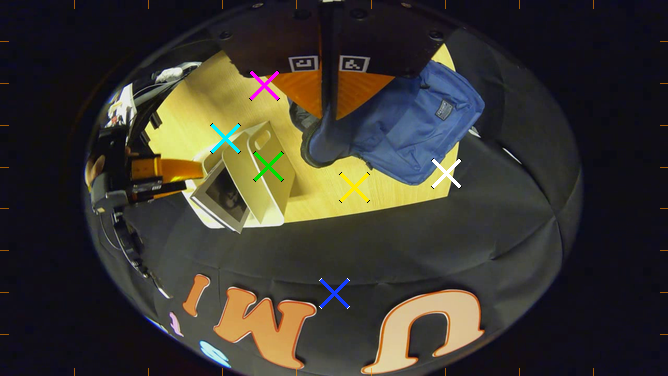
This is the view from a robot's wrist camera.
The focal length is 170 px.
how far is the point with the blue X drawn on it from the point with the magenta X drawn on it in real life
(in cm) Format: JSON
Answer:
{"result_cm": 64.8}
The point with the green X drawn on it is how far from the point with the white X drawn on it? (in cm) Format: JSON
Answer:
{"result_cm": 54.8}
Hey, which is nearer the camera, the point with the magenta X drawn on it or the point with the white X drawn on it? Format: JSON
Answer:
{"result": "point with the magenta X drawn on it"}
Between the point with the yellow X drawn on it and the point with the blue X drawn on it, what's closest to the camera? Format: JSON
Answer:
{"result": "point with the blue X drawn on it"}
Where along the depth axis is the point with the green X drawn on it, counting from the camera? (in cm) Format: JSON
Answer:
{"result_cm": 37.3}
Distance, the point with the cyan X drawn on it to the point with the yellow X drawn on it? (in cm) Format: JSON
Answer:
{"result_cm": 47.2}
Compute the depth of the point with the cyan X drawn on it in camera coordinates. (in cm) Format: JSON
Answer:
{"result_cm": 44.1}
